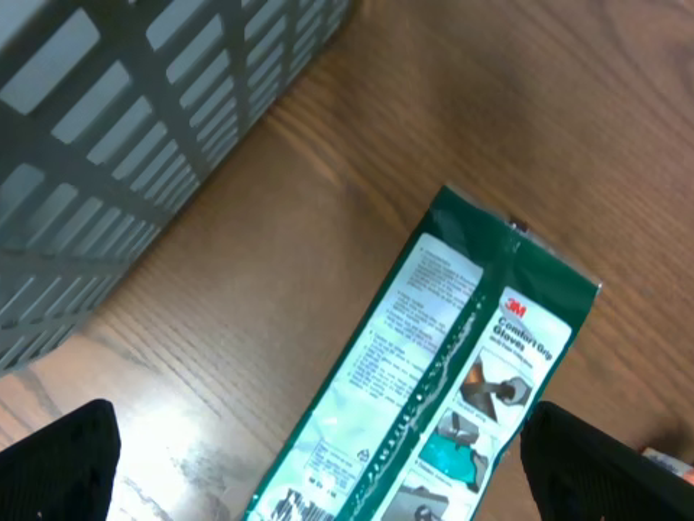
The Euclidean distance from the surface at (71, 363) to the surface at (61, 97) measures 26.0 cm.
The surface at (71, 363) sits 31.0 cm from the camera.
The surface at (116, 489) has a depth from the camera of 30.6 cm.
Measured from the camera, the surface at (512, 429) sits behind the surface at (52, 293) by 12.9 cm.
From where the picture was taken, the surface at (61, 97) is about 10.7 cm away.
